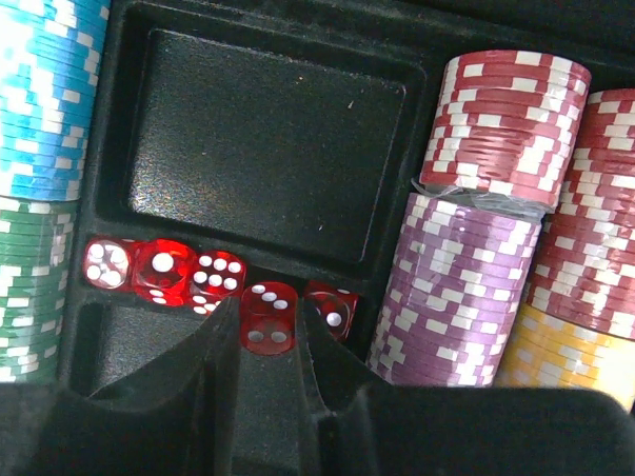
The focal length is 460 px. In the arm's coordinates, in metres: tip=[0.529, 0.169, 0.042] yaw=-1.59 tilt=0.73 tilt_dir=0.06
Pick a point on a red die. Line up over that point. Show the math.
Red die: at (270, 326)
Going straight down, the gripper lands at: (269, 303)
Gap right in the picture ≈ 0.000 m
Gap up in the picture ≈ -0.007 m
Picture right, in the arm's axes = (cos(yaw), sin(yaw)) = (cos(-1.59), sin(-1.59)) = (-0.019, -1.000)
Picture up, in the arm's axes = (-sin(yaw), cos(yaw)) = (1.000, -0.019)
Move = gap right × picture right + gap up × picture up = 0.000 × (-0.019, -1.000) + (-0.007) × (1.000, -0.019) = (-0.007, 0.000) m
New position = tip + move = (0.529, 0.169) + (-0.007, 0.000) = (0.522, 0.169) m
Length of the move = √((-0.007)² + 0.000²) = 0.007 m
Lined up before moving (within 0.02 m)? 0.007 < 0.02, so yes
